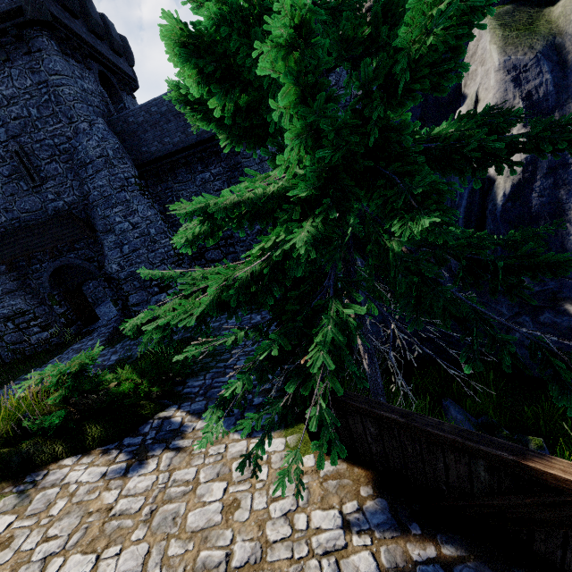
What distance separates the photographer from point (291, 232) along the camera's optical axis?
8.15ft

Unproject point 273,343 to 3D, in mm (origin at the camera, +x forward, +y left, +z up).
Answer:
(3230, 136, -651)

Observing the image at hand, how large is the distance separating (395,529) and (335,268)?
3067 millimetres

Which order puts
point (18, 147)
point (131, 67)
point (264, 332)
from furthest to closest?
point (131, 67) → point (18, 147) → point (264, 332)

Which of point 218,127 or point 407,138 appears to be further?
point 218,127

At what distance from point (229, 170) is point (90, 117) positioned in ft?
23.0

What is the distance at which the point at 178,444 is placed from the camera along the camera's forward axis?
4863mm

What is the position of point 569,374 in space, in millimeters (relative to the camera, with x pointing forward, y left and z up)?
(2002, -1986, -616)

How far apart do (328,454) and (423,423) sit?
183 cm

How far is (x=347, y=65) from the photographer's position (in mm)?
3219

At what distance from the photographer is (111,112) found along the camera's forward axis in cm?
1639

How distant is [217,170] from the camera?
16.3 metres

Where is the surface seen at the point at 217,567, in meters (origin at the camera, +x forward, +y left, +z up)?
(3.01, 0.72, -2.96)

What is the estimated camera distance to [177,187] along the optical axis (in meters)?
17.1

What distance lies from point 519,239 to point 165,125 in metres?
16.8

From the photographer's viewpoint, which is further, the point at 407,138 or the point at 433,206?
the point at 407,138

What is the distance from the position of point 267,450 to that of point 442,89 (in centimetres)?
485

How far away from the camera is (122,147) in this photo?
15.1 meters

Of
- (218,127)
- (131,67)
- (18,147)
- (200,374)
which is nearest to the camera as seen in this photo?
(218,127)

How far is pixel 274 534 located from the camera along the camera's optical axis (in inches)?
127

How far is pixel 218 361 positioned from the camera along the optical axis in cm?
843

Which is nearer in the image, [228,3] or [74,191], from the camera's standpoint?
[228,3]

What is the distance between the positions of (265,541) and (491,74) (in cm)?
829
